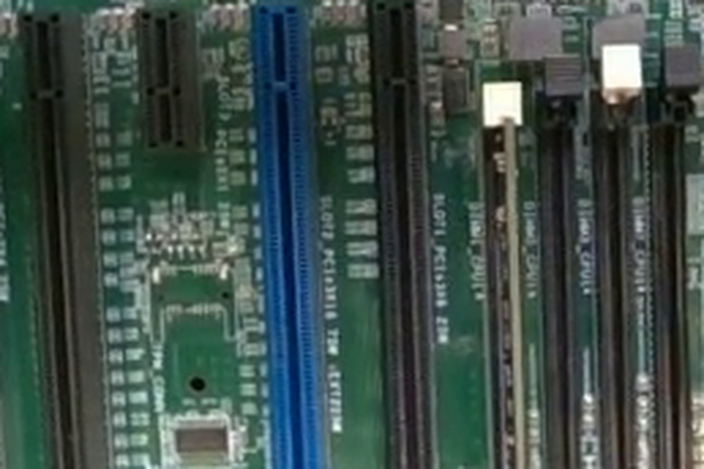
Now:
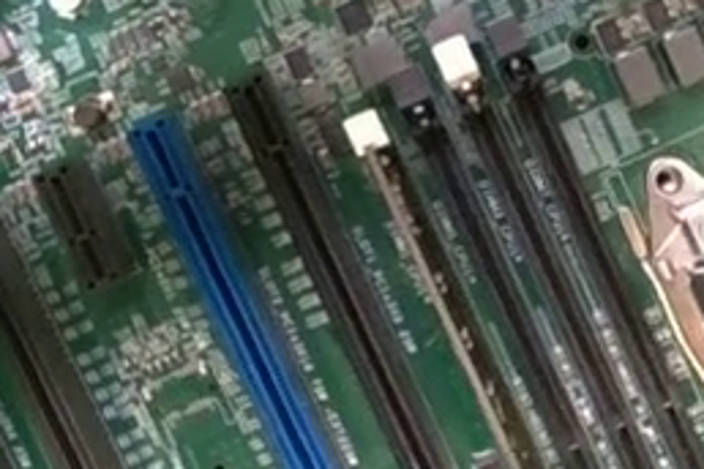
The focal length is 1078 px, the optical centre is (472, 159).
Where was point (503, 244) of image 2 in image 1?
[579, 270]
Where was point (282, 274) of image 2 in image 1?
[344, 210]
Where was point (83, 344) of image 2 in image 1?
[112, 200]
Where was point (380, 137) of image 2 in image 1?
[517, 115]
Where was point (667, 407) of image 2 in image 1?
out of view
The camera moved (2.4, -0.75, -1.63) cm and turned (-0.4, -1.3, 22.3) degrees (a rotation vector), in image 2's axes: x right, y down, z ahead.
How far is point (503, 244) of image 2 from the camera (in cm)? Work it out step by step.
Match in image 1: (579, 270)
Lens distortion: small
Corrected for the turn = (579, 270) rotated by (0.4, 1.3, -22.3) degrees = (636, 209)
Disparity in x = 636 - 503 = 133 px
Pixels from centre = 636 - 472 = 164 px
Depth = (focal length × move right - pixels from centre × move ahead) / disparity = (1078 × 2.4 - 164 × (-1.63)) / 133 = (2587.2 - (-267.32)) / 133 = 2854.52 / 133 = 21.5 cm
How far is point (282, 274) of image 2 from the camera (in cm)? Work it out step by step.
Match in image 1: (344, 210)
Lens distortion: small
Corrected for the turn = (344, 210) rotated by (0.4, 1.3, -22.3) degrees = (396, 242)
Disparity in x = 396 - 282 = 114 px
Pixels from centre = 396 - 472 = -76 px
Depth = (focal length × move right - pixels from centre × move ahead) / disparity = (1078 × 2.4 - (-76) × (-1.63)) / 114 = (2587.2 - 123.88) / 114 = 2463.32 / 114 = 21.6 cm
